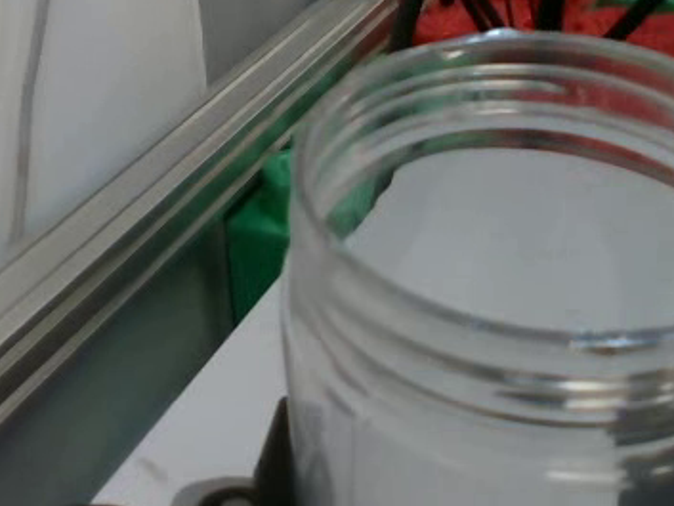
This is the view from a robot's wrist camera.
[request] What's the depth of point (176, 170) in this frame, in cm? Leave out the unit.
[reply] 83.4
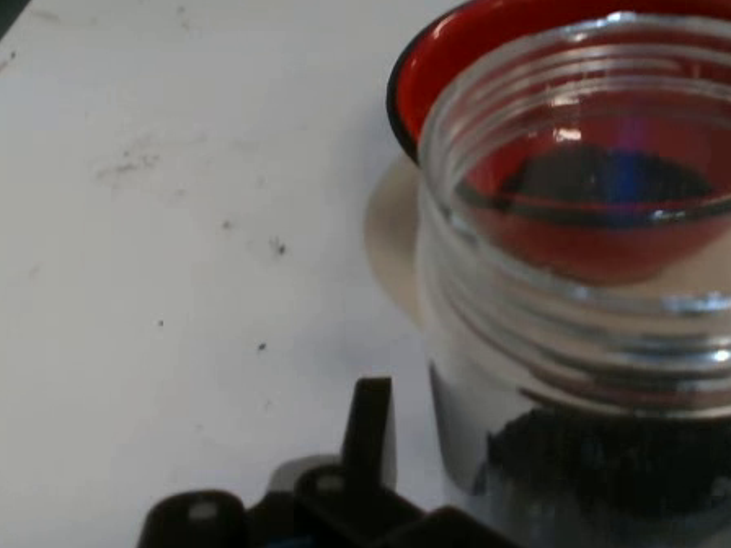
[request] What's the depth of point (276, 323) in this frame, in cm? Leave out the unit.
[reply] 36.4
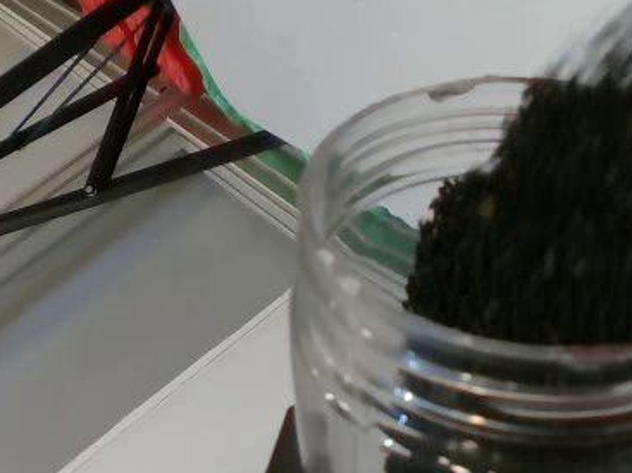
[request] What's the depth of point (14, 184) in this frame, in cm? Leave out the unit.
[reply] 112.9
